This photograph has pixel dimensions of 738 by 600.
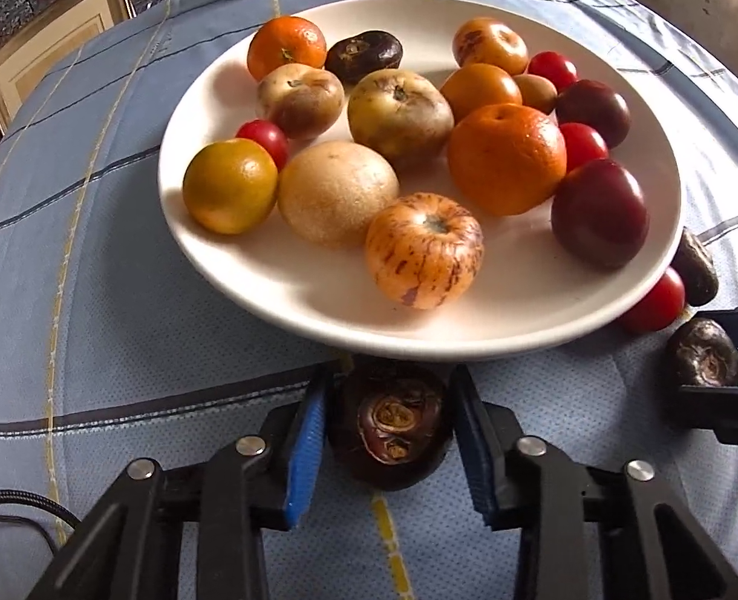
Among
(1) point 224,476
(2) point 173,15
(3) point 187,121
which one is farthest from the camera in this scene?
(2) point 173,15

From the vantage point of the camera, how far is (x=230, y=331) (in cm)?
14.4

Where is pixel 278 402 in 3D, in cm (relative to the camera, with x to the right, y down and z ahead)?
(-3.3, 3.8, 13.1)

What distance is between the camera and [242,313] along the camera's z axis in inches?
5.80

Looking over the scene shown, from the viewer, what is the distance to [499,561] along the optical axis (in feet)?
0.322

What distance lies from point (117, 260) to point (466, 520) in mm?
200

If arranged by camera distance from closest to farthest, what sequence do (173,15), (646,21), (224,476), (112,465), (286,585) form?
(224,476) → (286,585) → (112,465) → (646,21) → (173,15)

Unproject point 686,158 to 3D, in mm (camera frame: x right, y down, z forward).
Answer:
(219, -96, 173)

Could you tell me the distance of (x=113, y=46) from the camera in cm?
32.7

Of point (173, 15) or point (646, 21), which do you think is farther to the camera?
point (173, 15)

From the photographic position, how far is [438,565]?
101mm

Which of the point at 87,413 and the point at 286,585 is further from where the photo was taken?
the point at 87,413

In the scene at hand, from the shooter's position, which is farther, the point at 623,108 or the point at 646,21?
the point at 646,21

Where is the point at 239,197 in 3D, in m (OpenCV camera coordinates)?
(-0.046, -0.036, 0.121)

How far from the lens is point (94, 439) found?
0.126 meters

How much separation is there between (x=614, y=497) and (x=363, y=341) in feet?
0.246

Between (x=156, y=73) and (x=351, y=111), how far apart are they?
0.843 feet

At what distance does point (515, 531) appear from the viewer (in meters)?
0.103

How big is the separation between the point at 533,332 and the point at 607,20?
419mm

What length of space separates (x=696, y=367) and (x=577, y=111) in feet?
0.423

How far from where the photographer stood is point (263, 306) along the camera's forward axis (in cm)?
10.5

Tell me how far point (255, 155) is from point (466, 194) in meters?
0.082

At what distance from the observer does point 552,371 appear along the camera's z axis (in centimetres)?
12.7
